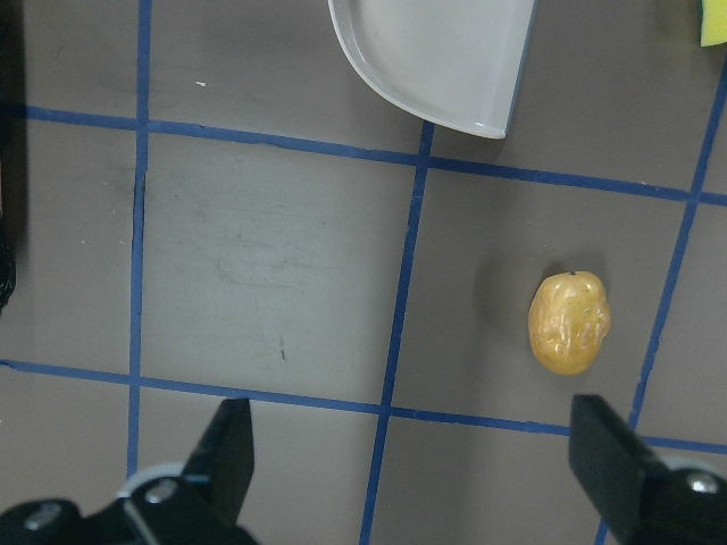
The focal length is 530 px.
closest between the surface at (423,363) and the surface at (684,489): The surface at (684,489)
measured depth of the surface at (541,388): 49.8 cm
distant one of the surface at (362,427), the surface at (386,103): The surface at (362,427)
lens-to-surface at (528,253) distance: 46.8 cm
